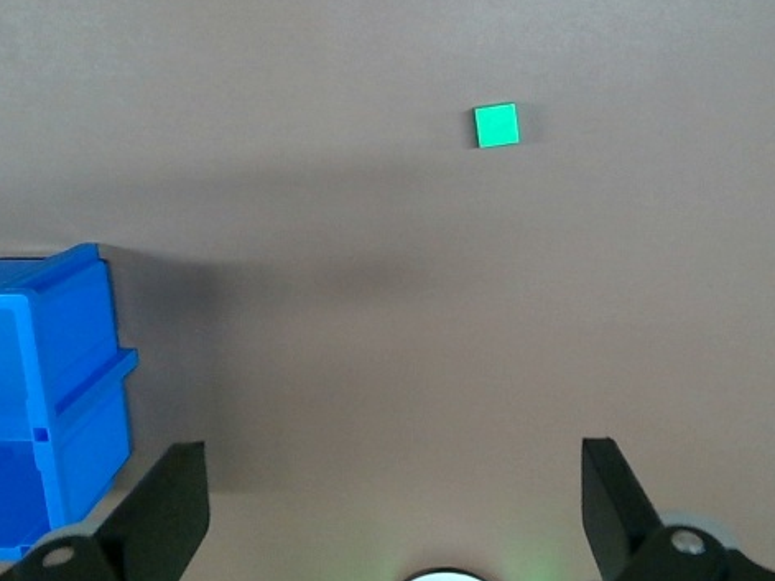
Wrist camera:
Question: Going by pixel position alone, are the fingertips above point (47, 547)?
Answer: yes

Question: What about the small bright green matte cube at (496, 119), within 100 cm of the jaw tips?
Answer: yes

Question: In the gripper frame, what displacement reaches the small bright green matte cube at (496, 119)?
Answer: right 6.7 cm; up 10.1 cm; forward 41.6 cm

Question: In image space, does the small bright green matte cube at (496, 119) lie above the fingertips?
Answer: yes

